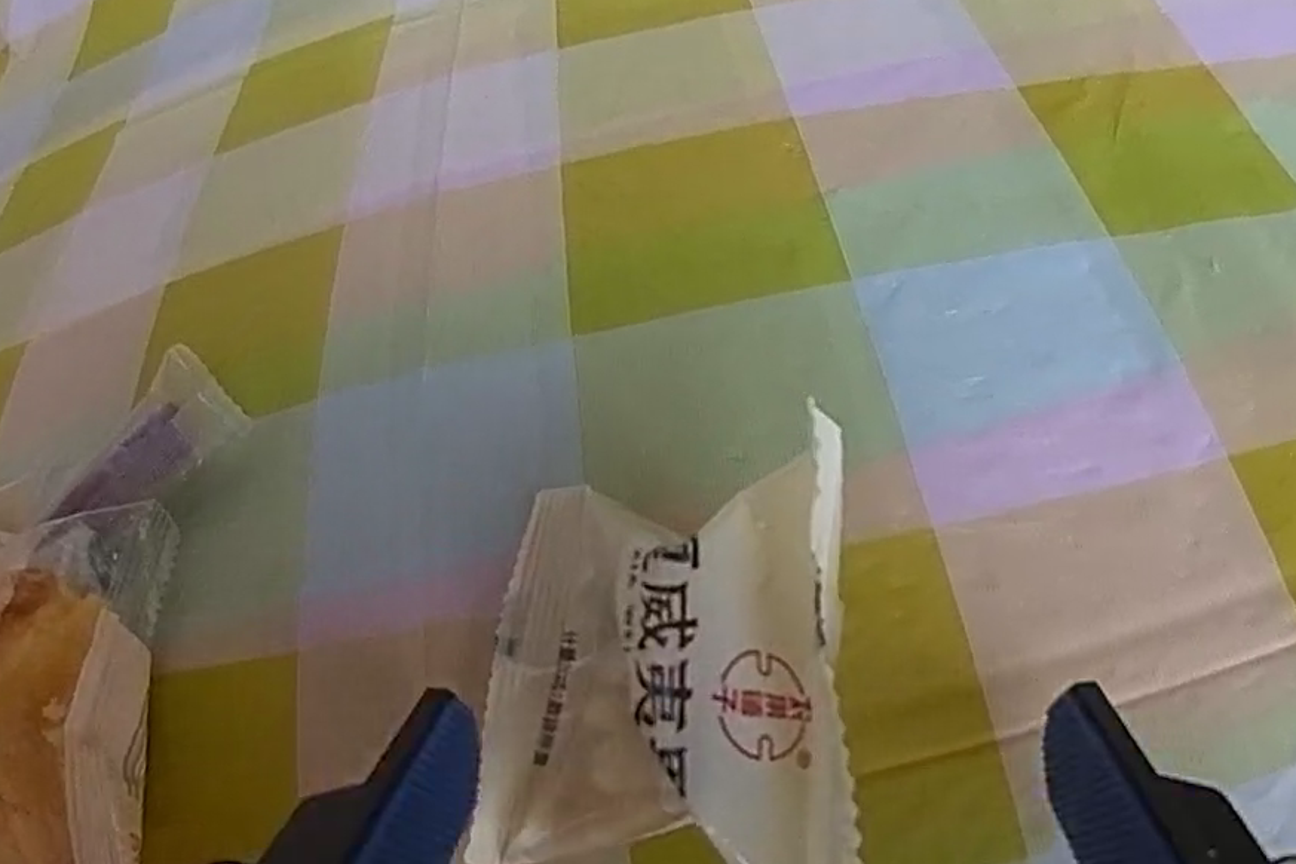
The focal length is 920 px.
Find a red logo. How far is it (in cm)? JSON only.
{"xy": [763, 707], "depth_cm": 9.8}
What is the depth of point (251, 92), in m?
0.247
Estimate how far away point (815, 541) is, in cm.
10.5
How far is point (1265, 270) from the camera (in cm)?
17.0
